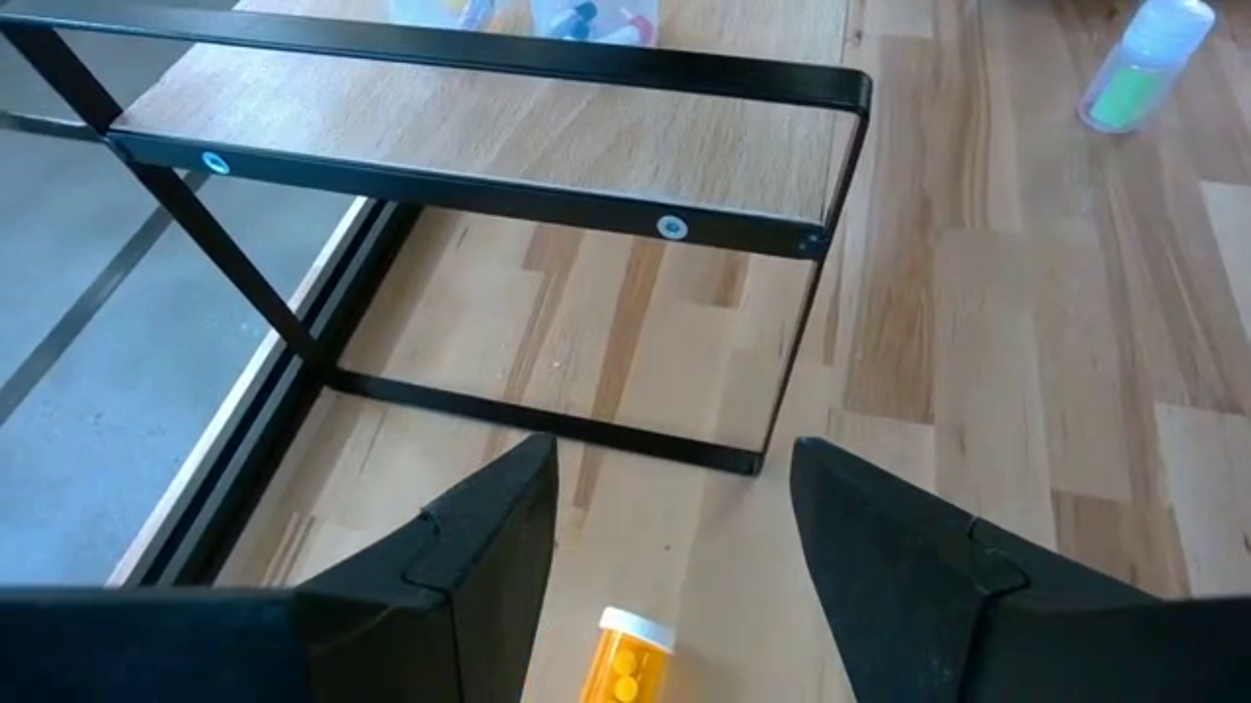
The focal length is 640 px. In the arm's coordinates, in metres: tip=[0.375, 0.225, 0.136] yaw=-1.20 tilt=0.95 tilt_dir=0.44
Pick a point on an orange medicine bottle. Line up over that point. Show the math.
Orange medicine bottle: at (636, 641)
Where the gripper would land: (696, 633)
Offset right in the picture ≈ -0.020 m
Offset up in the picture ≈ -0.005 m
Picture right, in the arm's axes = (cos(yaw), sin(yaw)) = (cos(-1.20), sin(-1.20)) = (0.362, -0.932)
Picture up, in the arm's axes = (-sin(yaw), cos(yaw)) = (0.932, 0.362)
Move = offset right * picture right + offset up * picture up = -0.020 * (0.362, -0.932) + (-0.005) * (0.932, 0.362) = (-0.012, 0.017) m
Goal = tip + move = (0.375, 0.225) + (-0.012, 0.017) = (0.363, 0.242) m
Distance to move = sqrt((-0.012)^2 + 0.017^2) = 0.021 m
Lined up to begin with (within 0.02 m)? 0.021 >= 0.02, so no
